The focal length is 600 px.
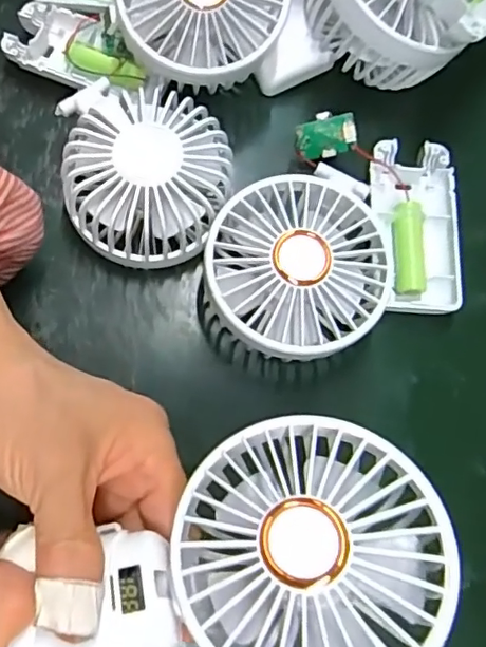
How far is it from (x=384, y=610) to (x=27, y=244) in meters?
0.21

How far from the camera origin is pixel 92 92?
0.30 m

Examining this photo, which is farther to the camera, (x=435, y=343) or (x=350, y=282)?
(x=435, y=343)

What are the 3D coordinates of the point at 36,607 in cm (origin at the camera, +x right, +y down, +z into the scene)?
(-6.6, 9.0, 18.5)

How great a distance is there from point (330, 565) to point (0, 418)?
0.374ft

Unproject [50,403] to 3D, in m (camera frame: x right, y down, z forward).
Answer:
(-0.066, 0.027, 0.199)

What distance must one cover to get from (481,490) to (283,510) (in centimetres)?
15.6

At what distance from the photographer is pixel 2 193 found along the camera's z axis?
0.25 meters

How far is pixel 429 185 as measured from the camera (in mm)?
340

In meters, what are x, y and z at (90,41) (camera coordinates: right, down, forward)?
(-0.087, -0.160, 0.326)

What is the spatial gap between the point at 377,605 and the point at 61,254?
22.3 centimetres

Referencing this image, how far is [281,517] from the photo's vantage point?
0.19m

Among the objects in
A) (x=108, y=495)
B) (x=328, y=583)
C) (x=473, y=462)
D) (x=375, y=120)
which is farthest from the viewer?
(x=375, y=120)

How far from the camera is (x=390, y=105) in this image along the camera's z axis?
349 mm

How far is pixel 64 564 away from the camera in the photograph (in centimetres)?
18.7

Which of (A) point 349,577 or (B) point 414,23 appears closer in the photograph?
(A) point 349,577

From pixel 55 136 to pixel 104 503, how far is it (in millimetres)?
208

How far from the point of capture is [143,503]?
0.728 feet

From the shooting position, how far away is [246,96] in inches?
13.66

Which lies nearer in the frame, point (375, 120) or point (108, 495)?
point (108, 495)

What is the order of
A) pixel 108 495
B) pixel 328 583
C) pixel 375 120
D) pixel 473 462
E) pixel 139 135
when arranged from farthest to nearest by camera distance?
pixel 375 120, pixel 473 462, pixel 139 135, pixel 108 495, pixel 328 583

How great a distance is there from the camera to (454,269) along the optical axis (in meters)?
0.32

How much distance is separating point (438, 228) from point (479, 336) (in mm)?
60
